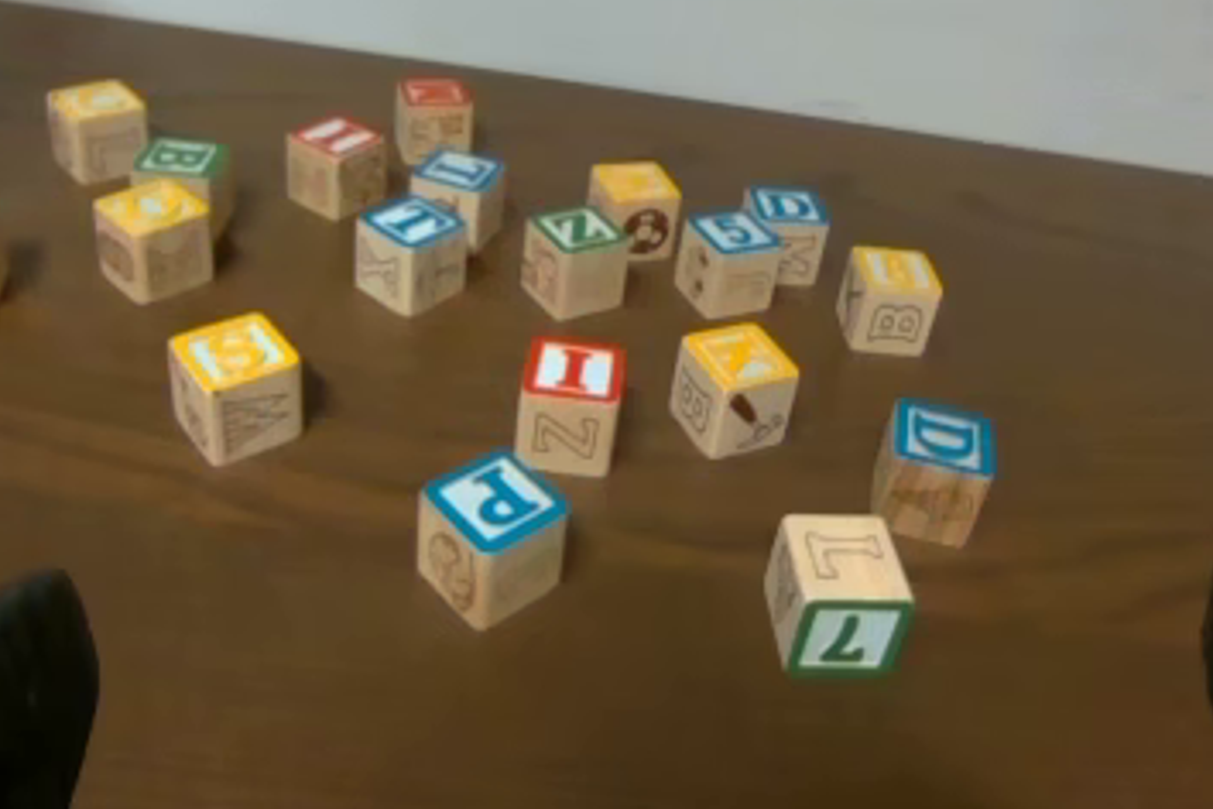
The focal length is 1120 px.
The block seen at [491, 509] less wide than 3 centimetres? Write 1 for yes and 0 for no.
0

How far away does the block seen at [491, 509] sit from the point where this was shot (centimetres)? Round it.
approx. 29 centimetres

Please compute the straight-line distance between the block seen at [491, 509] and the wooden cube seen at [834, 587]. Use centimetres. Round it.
approx. 9 centimetres

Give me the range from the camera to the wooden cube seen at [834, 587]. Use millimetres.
approx. 286 millimetres

